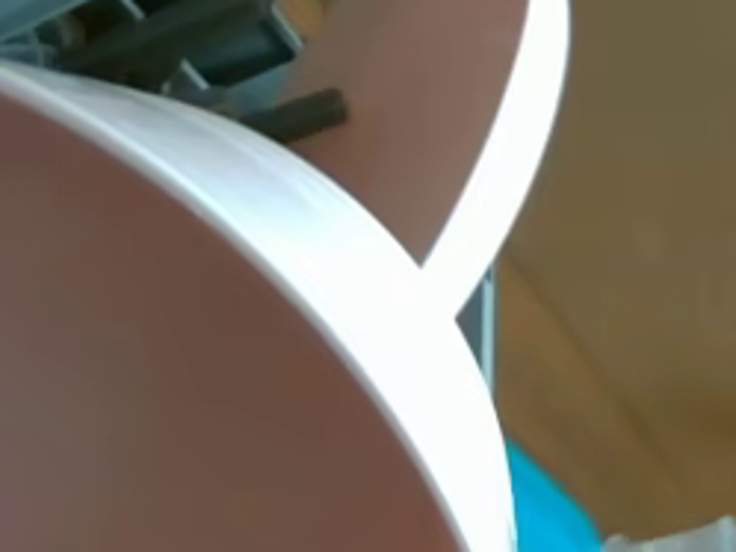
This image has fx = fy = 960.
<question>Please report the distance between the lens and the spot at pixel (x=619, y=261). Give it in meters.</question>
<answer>About 0.789 meters.</answer>
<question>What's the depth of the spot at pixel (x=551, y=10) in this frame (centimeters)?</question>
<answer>Roughly 23.0 centimeters.</answer>
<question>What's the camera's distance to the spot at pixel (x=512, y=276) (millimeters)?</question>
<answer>I'd say 760 millimeters.</answer>
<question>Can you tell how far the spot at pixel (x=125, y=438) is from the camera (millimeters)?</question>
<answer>131 millimeters.</answer>
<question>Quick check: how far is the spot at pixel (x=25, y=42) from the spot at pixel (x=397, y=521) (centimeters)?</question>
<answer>Around 26.3 centimeters, point to point.</answer>
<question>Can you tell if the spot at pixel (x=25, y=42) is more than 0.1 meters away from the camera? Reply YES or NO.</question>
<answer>YES.</answer>
